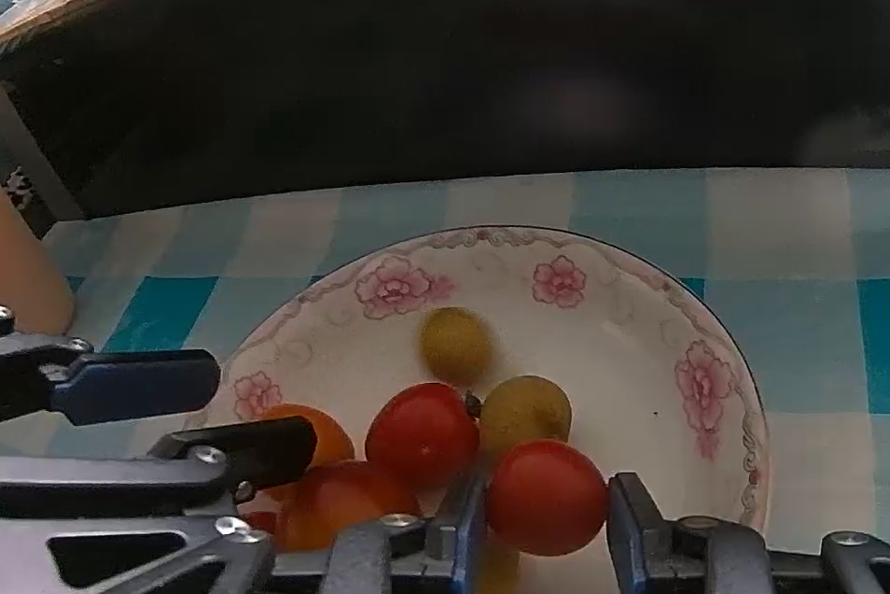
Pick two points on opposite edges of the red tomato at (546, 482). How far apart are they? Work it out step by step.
Real size ~ 2.4 cm
Edge pixels: (546, 439), (546, 555)
Apparent size = 555 - 439 = 116 px
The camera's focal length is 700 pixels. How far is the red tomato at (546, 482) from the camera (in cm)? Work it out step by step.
Distance = focal length * real size / apparent size = 700 * 2.4 / 116 = 14.5 cm
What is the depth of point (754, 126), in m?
0.253
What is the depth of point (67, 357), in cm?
14.9
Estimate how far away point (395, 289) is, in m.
0.247
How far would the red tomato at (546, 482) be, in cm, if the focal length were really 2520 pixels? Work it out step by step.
Distance = focal length * real size / apparent size = 2520 * 2.4 / 116 = 52.1 cm
